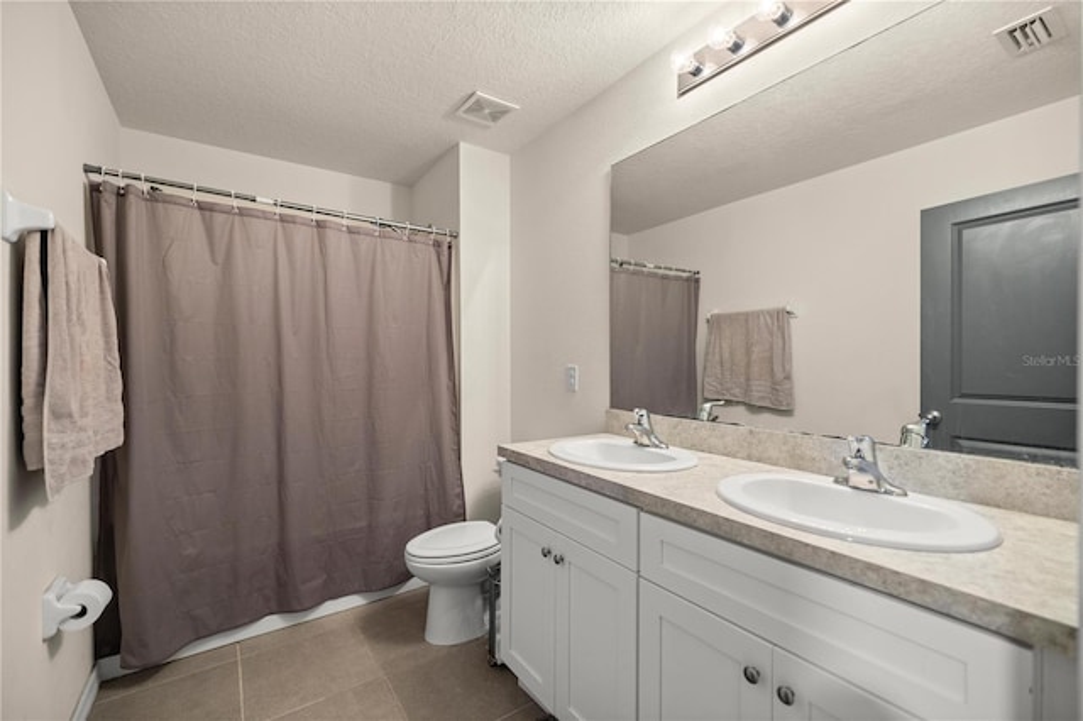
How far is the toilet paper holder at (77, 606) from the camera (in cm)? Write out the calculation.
Edges: (41, 598), (112, 598)
Physical size ≈ 19.6 cm
Apparent size = 112 - 41 = 71 px
Focal length ≈ 470 px
Depth = focal length * physical size / apparent size = 470 * 19.6 / 71 = 129.7 cm
